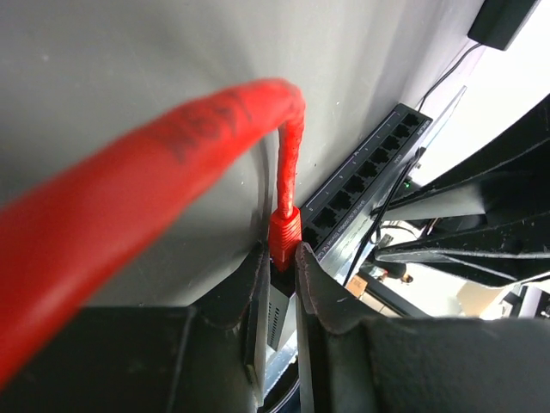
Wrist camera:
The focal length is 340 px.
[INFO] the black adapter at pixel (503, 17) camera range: 27.6 cm
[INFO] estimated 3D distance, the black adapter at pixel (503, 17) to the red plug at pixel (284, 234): 28.8 cm
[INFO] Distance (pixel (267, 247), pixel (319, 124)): 5.4 cm
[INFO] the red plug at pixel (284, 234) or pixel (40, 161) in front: pixel (40, 161)
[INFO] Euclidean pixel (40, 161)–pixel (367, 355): 5.0 cm
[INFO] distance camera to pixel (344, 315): 7.3 cm
